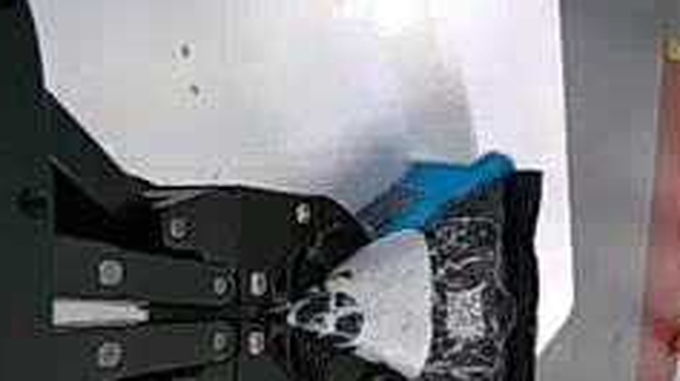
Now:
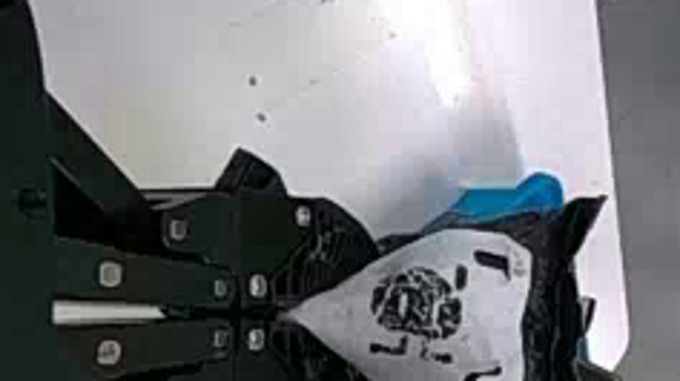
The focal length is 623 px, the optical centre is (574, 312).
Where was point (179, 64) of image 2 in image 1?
[100, 31]
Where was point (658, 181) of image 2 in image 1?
[608, 128]
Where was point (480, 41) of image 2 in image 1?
[435, 6]
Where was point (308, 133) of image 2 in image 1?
[248, 105]
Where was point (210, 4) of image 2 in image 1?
out of view
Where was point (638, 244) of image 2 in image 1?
[585, 191]
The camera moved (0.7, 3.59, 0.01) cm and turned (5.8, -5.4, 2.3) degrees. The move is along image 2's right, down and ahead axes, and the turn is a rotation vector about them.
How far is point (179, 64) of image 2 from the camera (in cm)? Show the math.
Same point in image 1: (100, 31)
Lens distortion: small
Corrected for the turn = (100, 31) rotated by (-5.8, 5.4, -2.3) degrees = (193, 134)
Shift in y = 134 - 64 = 70 px
Pixels from centre = 134 - 312 = -178 px
Depth = (focal length · move down - pixels from centre · move ahead) / shift = (623 · 3.59 - (-178) · 0.01) / 70 = (2236.57 - (-1.78)) / 70 = 2238.35 / 70 = 32.0 cm
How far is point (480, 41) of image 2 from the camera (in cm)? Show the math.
Same point in image 1: (435, 6)
Lens distortion: small
Corrected for the turn = (435, 6) rotated by (-5.8, 5.4, -2.3) degrees = (490, 89)
Shift in y = 89 - 41 = 48 px
Pixels from centre = 89 - 312 = -223 px
Depth = (focal length · move down - pixels from centre · move ahead) / shift = (623 · 3.59 - (-223) · 0.01) / 48 = (2236.57 - (-2.23)) / 48 = 2238.8 / 48 = 46.6 cm
